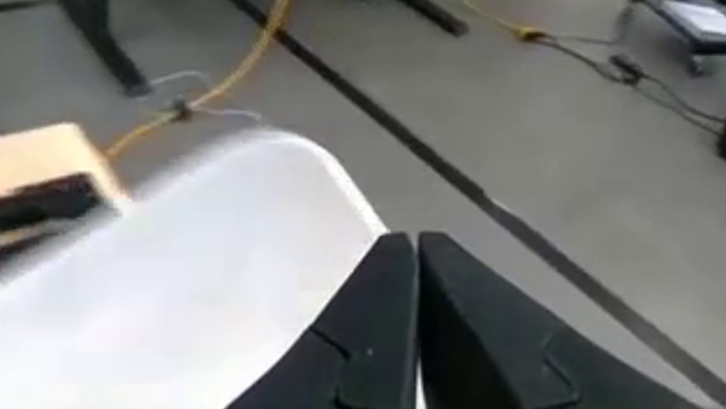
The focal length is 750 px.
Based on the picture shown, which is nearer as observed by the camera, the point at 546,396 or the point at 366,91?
the point at 546,396

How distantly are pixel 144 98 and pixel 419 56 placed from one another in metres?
1.058

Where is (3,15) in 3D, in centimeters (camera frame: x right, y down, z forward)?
(-125.9, -66.4, 255.6)

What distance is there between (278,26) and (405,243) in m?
2.835

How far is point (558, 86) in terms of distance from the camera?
110.11 inches

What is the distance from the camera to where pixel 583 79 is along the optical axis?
2885mm

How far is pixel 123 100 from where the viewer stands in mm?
2266

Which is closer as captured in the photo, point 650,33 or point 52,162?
point 52,162

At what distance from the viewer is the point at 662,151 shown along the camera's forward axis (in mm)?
2537

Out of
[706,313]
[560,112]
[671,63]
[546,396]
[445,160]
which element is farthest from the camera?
[671,63]

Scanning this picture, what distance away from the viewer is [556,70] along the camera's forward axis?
2905 mm

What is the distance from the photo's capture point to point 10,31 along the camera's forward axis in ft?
8.131

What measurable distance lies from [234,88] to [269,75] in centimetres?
16.8

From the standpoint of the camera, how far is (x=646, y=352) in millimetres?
1788

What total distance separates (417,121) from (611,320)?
908 millimetres

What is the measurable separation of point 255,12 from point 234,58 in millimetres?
397

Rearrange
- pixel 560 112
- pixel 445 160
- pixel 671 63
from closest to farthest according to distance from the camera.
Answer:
pixel 445 160, pixel 560 112, pixel 671 63

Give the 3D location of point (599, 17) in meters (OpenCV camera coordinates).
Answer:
(1.096, -0.868, 3.422)

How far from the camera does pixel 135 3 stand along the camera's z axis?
2803 mm

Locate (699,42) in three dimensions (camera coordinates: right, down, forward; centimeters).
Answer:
(138.1, -66.7, 304.8)

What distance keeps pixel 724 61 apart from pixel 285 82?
1.976 m

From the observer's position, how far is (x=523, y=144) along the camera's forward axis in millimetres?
2442

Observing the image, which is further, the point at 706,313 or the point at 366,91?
the point at 366,91
